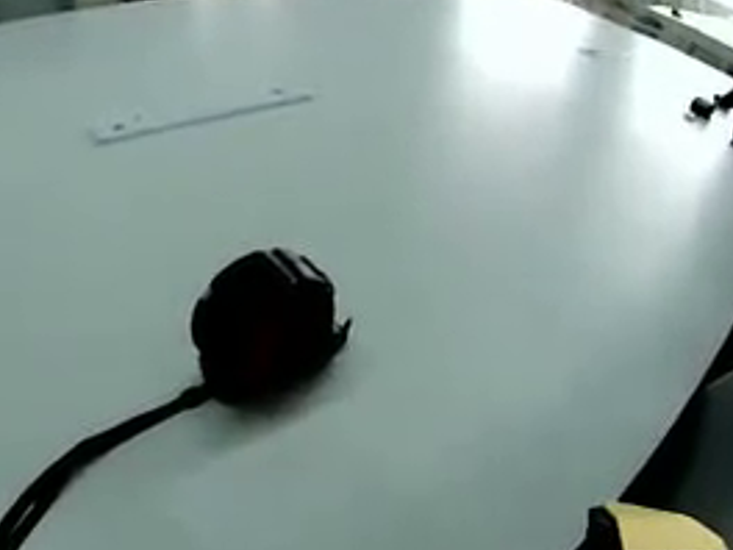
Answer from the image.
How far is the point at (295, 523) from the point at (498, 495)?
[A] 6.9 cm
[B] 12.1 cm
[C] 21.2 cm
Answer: [B] 12.1 cm
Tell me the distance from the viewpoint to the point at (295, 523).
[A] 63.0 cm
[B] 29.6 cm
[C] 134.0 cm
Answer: [B] 29.6 cm
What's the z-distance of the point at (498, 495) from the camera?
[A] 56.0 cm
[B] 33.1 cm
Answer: [B] 33.1 cm
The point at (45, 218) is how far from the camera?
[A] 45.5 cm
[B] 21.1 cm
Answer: [A] 45.5 cm
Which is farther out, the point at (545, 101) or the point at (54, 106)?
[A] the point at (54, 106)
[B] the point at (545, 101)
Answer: [B] the point at (545, 101)
